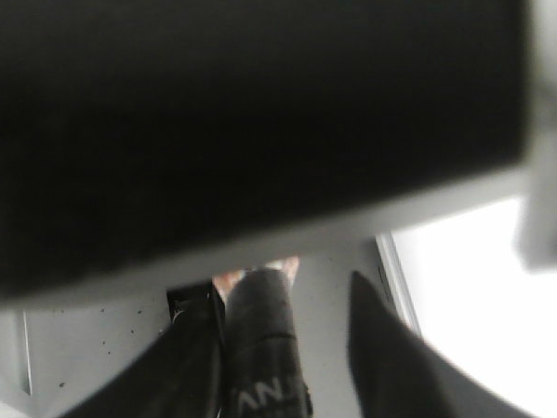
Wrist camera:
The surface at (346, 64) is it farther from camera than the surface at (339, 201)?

Nope.

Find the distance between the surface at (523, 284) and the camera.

About 12.5 inches.

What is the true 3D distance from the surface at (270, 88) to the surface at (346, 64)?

About 0.9 inches.

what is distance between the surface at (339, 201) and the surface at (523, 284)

About 8.4 inches.

